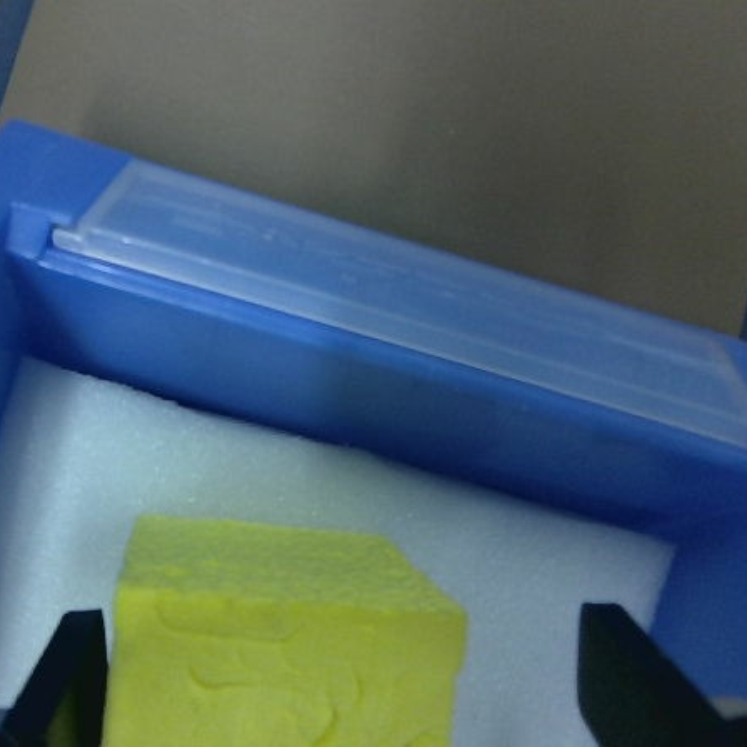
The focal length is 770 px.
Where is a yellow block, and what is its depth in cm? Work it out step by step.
Location: (280, 637)
Edges: (114, 629), (463, 653)
Size in the image = √((463 − 114)² + (653 − 629)²) = 350 px
Actual size ≈ 5.7 cm
Depth = focal length × actual size ÷ size in the image = 770 × 5.7 ÷ 350 = 12.5 cm
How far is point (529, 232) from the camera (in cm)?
23.0
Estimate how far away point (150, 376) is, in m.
0.180
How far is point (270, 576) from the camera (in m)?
0.138
